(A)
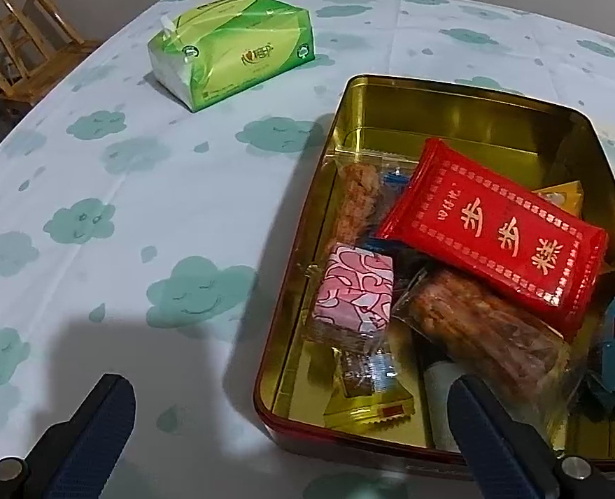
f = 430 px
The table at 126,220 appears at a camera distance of 11 inches.
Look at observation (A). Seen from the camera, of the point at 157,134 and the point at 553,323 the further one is the point at 157,134.
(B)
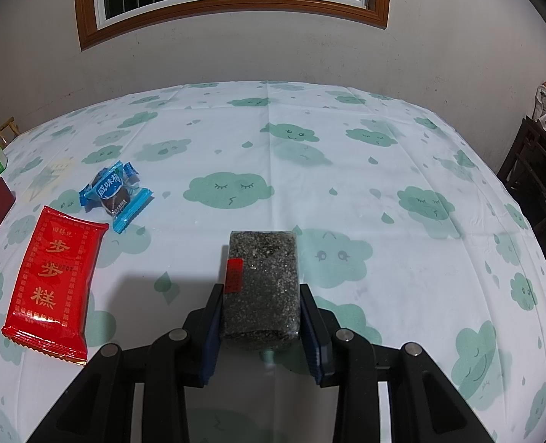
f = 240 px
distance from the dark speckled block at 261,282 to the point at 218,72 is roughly 44 inches
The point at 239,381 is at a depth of 4 inches.
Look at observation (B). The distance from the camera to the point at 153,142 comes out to 9 inches.
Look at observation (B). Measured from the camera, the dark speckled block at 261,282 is 4 inches away.
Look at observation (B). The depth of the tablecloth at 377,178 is 8 inches.
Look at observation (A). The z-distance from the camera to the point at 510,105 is 10 inches.
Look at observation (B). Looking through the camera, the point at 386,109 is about 14 inches away.
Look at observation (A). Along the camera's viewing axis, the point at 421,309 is 7 inches out.
